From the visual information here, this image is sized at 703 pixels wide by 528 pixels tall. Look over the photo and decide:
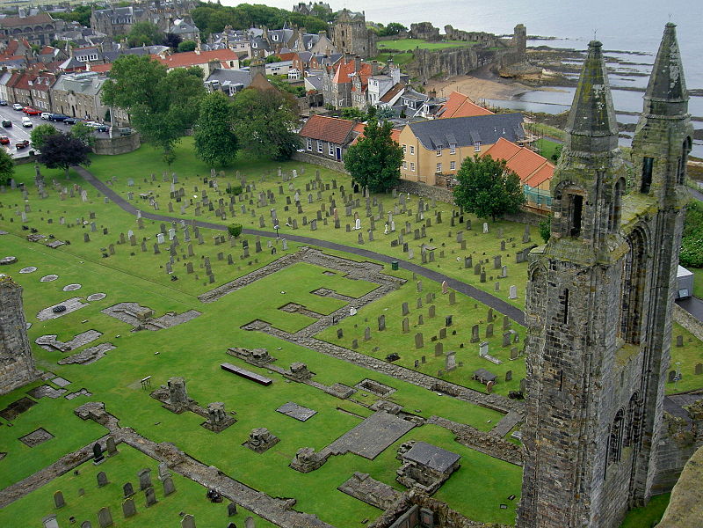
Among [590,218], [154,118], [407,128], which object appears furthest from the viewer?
[154,118]

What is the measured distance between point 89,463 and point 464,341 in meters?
20.3

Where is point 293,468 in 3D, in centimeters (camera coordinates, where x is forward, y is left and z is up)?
(3045, 247, -862)

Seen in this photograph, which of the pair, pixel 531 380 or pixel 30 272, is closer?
pixel 531 380

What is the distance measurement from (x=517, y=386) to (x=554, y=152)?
45.1 metres

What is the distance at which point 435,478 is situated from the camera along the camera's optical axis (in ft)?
94.9

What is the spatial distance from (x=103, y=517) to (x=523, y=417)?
59.5 feet

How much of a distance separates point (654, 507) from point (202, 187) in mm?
55165

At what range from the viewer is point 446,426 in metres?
32.7

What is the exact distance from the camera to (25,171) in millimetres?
77938

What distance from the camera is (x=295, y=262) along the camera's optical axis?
5300 centimetres

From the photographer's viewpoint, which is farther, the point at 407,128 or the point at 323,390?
the point at 407,128

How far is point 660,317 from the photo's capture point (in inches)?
965

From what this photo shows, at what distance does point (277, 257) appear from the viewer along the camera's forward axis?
53.6m

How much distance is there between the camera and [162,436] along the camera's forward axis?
33156 mm

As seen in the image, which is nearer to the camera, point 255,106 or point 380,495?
point 380,495

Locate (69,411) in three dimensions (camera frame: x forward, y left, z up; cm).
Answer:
(3559, 1389, -726)

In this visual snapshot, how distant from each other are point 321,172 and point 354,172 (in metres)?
10.3

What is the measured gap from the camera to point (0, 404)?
36.3 meters

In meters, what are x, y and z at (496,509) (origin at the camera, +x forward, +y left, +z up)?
(27.25, -5.49, -9.27)

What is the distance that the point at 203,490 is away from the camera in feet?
96.1

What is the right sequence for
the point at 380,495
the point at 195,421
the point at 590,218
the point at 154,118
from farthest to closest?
1. the point at 154,118
2. the point at 195,421
3. the point at 380,495
4. the point at 590,218

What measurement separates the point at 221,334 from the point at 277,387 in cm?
735
